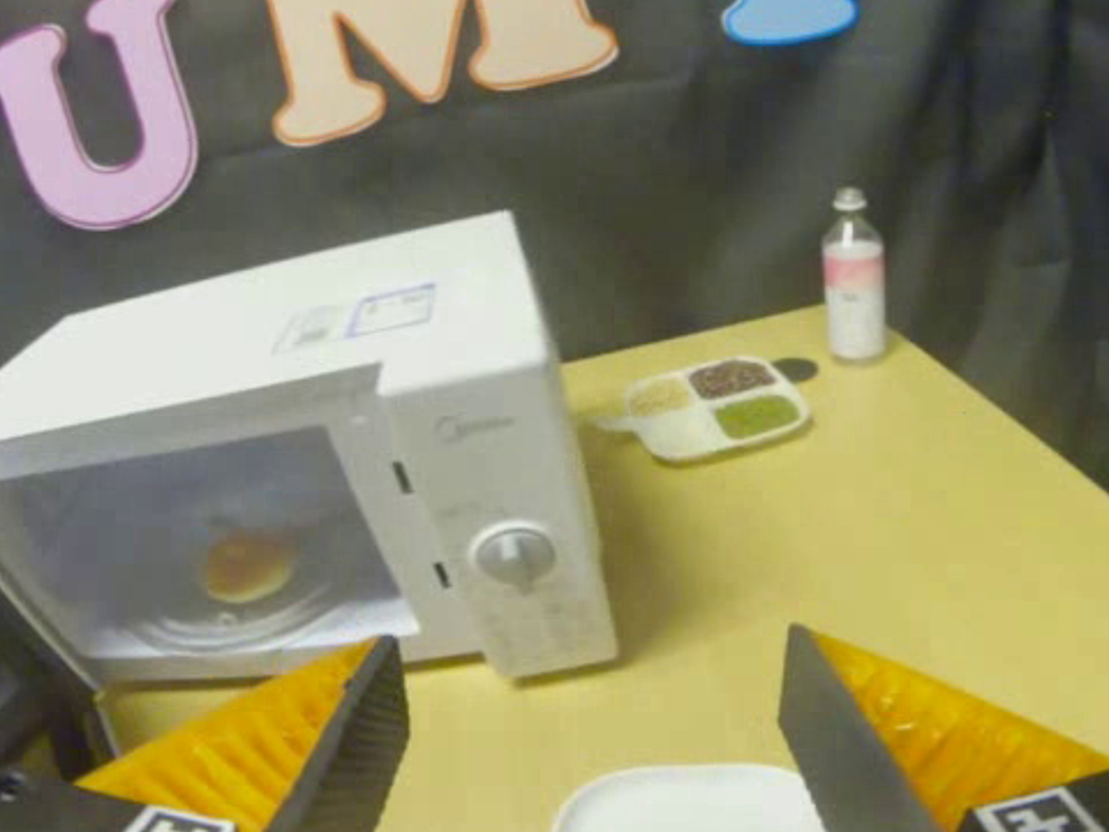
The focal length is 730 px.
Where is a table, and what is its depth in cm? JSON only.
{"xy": [948, 555], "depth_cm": 43.6}
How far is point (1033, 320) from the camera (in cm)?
84.6
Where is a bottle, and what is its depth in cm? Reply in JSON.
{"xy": [856, 276], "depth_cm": 66.6}
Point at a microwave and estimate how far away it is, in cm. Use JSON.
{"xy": [301, 461], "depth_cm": 61.7}
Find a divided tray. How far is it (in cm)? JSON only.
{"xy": [722, 407], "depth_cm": 66.9}
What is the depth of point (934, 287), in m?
0.846
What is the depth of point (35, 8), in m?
0.559
